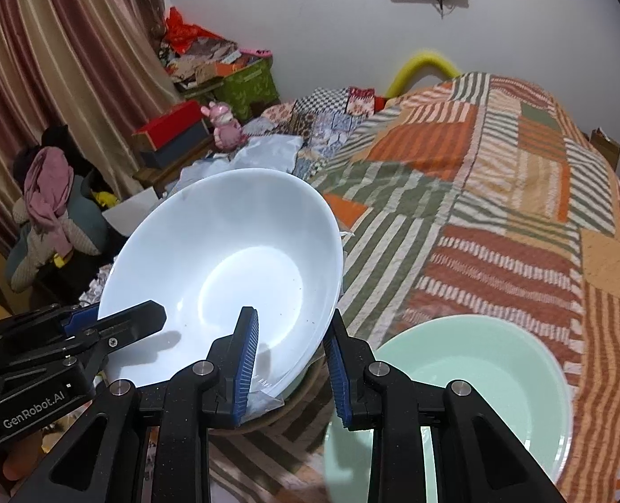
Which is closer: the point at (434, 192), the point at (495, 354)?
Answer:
the point at (495, 354)
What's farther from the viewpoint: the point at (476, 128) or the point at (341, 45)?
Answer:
the point at (341, 45)
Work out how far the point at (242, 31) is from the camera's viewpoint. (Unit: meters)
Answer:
1.357 m
